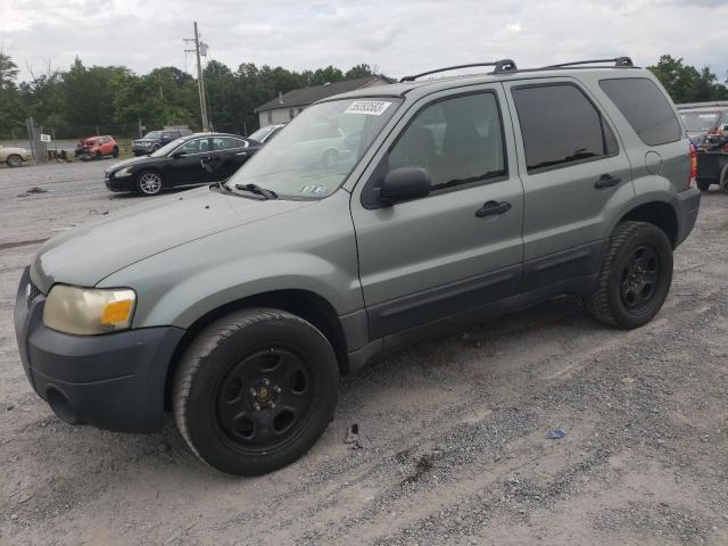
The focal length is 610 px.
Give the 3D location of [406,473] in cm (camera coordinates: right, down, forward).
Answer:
(21, 97, 294)

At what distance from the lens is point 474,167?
3.59m

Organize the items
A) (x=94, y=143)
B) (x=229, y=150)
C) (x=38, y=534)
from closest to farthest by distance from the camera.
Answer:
(x=38, y=534)
(x=229, y=150)
(x=94, y=143)

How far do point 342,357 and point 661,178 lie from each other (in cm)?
279

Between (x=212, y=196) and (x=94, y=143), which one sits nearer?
(x=212, y=196)

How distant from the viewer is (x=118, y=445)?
333 cm

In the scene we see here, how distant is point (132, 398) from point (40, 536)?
0.72m

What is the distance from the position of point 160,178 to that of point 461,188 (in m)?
12.2

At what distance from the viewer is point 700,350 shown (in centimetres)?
411

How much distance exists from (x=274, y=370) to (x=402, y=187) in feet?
3.67

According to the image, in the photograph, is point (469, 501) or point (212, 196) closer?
point (469, 501)

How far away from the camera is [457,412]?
11.4ft

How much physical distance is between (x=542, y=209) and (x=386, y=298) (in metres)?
1.25

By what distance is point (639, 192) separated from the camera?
4.26m

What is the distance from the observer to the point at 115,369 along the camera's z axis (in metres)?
2.59

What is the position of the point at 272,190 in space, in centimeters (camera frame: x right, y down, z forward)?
(-53, -48, 351)

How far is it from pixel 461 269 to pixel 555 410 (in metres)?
0.97

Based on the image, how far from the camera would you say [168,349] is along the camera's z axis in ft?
8.73

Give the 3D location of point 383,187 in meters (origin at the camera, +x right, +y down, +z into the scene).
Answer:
(0.10, -0.45, 3.15)

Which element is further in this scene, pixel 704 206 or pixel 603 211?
pixel 704 206

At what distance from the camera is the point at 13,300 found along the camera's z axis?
595 cm

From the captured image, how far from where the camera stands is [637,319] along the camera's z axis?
14.7ft

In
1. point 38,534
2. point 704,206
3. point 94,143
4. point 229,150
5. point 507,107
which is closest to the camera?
point 38,534
